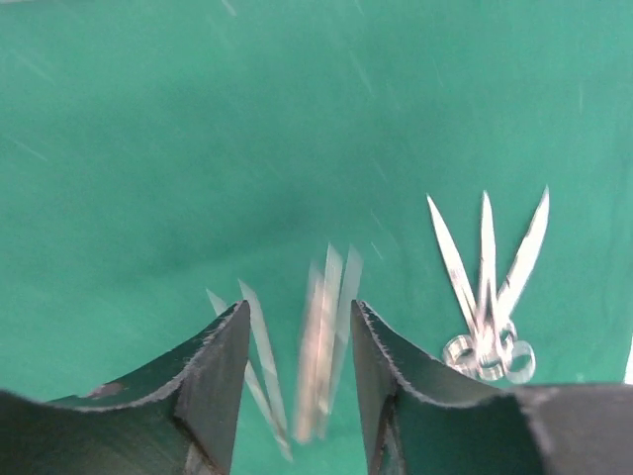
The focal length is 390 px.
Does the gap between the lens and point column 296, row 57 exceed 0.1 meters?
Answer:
yes
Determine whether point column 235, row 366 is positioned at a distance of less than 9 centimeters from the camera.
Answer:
no
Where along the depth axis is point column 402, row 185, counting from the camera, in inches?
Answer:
8.4 inches
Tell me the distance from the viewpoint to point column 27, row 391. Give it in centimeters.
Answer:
20.0 centimeters
